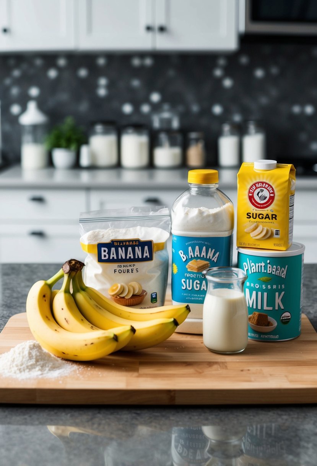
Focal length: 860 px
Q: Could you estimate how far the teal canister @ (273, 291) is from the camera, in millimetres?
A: Approximately 1204 millimetres
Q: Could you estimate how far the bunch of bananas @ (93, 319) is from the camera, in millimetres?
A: Approximately 1183 millimetres
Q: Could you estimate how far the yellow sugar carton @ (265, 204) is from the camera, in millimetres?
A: Approximately 1197 millimetres
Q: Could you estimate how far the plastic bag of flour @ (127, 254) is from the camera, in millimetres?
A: Approximately 1251 millimetres
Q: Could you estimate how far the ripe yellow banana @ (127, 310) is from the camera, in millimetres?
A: Approximately 1217 millimetres
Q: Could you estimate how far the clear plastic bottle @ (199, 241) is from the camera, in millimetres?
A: Approximately 1226 millimetres
